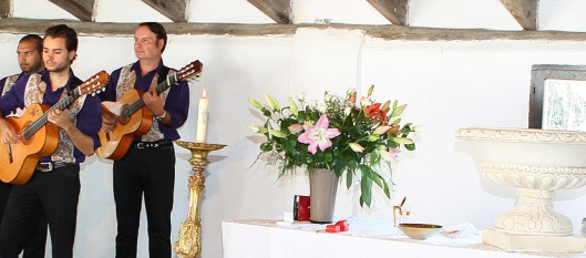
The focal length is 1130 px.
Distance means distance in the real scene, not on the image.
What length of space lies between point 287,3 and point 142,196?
1.32m

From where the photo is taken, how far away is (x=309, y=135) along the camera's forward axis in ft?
13.2

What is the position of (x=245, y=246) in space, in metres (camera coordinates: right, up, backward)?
(-0.17, -0.42, -4.02)

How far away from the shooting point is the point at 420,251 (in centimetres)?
366

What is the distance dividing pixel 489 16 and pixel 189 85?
1.81m

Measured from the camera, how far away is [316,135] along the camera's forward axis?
13.2ft

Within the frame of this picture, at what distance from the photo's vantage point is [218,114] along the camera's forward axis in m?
6.40

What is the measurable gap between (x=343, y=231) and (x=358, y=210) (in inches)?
81.7

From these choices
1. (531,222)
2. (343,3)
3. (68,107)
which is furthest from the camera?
(343,3)

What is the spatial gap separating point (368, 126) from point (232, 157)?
7.62 ft

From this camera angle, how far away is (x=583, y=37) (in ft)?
17.6

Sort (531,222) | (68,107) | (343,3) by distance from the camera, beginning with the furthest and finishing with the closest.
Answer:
(343,3) → (68,107) → (531,222)

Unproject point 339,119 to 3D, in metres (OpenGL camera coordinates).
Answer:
(0.17, 0.04, -4.10)

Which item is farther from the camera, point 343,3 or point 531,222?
point 343,3

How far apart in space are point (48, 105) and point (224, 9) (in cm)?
179

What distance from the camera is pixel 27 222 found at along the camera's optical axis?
489 centimetres

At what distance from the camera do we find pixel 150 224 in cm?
567

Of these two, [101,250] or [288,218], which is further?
[101,250]

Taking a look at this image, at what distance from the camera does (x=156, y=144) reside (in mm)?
5596

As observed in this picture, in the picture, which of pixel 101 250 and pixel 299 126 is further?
pixel 101 250

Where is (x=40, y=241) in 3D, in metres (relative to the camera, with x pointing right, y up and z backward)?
(-1.17, -0.52, -5.20)

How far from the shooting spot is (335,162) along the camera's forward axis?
411 cm

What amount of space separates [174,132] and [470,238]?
214cm
